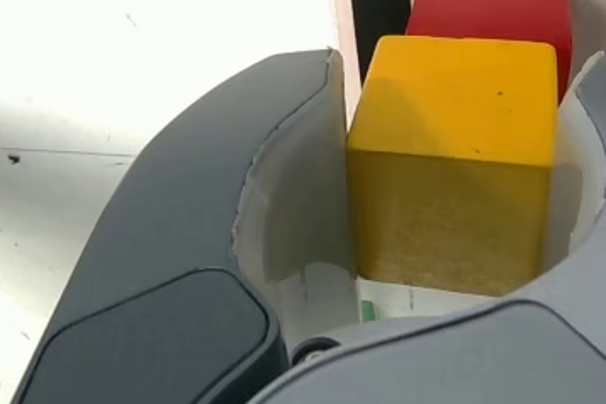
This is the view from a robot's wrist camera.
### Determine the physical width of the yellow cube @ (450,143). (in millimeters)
Something like 33 millimeters.

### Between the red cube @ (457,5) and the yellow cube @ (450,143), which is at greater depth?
Farther: the red cube

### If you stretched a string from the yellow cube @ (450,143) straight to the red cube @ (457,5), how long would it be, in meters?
Somewhere around 0.067 meters.

